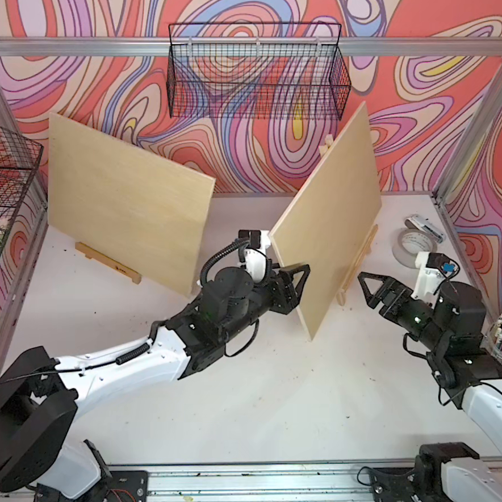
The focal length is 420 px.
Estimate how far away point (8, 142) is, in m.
1.079
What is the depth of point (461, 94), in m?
1.019
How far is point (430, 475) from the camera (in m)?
0.664
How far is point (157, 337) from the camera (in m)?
0.566
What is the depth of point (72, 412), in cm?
42.6
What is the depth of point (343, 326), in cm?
100.4
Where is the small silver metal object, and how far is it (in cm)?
(423, 224), 112.2 cm
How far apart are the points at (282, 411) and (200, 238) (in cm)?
40.0
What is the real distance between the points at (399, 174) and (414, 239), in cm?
22.6
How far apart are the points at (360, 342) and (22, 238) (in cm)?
92.0
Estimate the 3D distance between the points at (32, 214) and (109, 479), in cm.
80.9
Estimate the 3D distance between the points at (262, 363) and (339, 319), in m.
0.229
